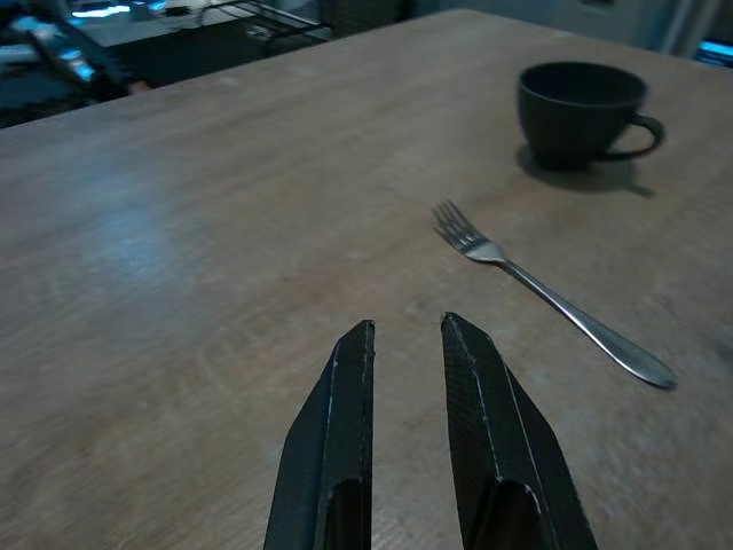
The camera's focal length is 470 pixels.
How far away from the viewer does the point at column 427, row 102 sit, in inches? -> 20.6 inches.
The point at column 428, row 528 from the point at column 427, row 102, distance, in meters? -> 0.446 meters.
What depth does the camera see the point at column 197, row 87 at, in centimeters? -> 56.5 centimeters.
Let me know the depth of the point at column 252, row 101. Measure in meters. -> 0.531 meters.
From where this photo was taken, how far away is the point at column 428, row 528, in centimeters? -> 19.1 centimeters.
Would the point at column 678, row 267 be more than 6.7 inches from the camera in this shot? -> Yes.
